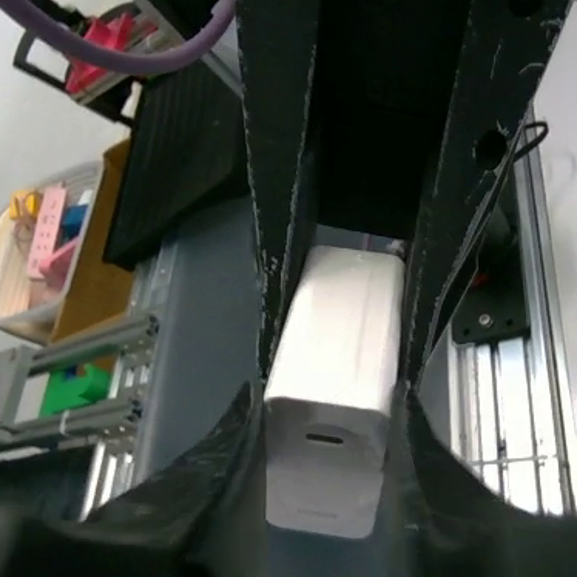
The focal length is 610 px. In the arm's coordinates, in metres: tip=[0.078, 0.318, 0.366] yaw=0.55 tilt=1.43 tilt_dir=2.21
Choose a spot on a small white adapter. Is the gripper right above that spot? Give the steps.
Small white adapter: pixel (334, 372)
Where the gripper would land: (332, 394)
Error right in the image ≈ 0.011 m
Error up in the image ≈ -0.003 m
Image right, in the arm's axes = (cos(yaw), sin(yaw)) = (cos(0.55), sin(0.55)) = (0.853, 0.523)
Image up, in the arm's axes = (-sin(yaw), cos(yaw)) = (-0.523, 0.853)
Move = error right × image right + error up × image up = 0.011 × (0.853, 0.523) + (-0.003) × (-0.523, 0.853) = (0.011, 0.003) m
Goal = tip + move = (0.078, 0.318) + (0.011, 0.003) = (0.089, 0.321) m
Distance to move = √(0.011² + 0.003²) = 0.011 m
Lined up (within 0.02 m)? 0.011 < 0.02, so yes
